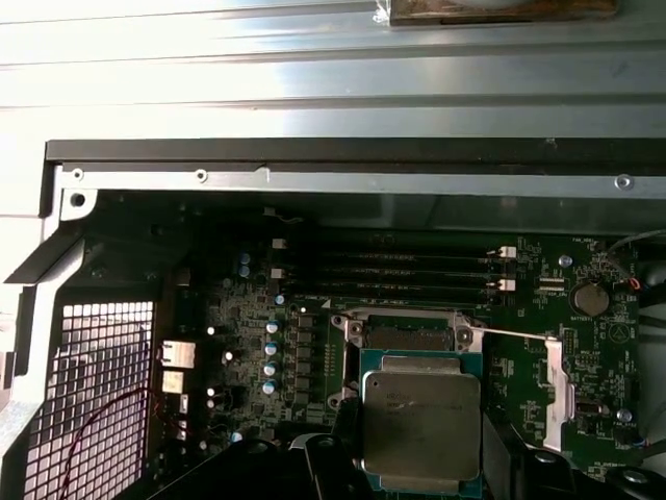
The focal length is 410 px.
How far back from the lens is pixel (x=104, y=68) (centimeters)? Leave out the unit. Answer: 35.4
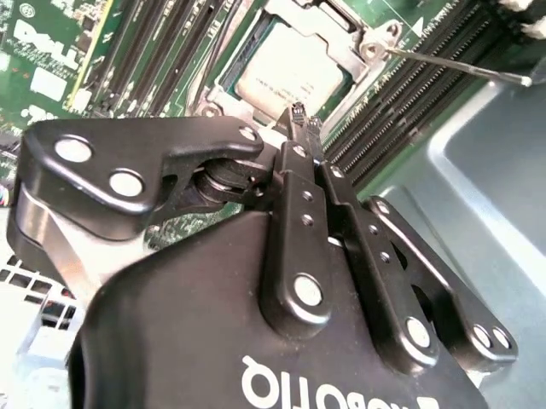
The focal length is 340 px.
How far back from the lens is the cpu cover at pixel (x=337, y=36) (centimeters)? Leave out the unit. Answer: 15.3
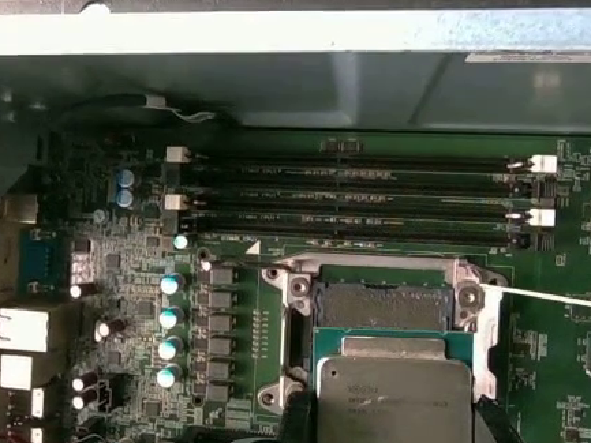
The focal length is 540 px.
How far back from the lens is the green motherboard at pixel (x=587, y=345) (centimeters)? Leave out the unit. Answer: 22.4
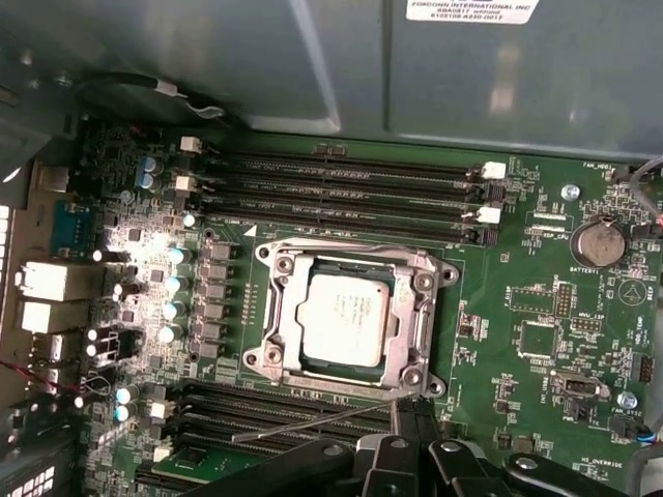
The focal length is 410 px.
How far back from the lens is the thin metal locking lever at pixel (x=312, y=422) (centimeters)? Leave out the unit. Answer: 20.5
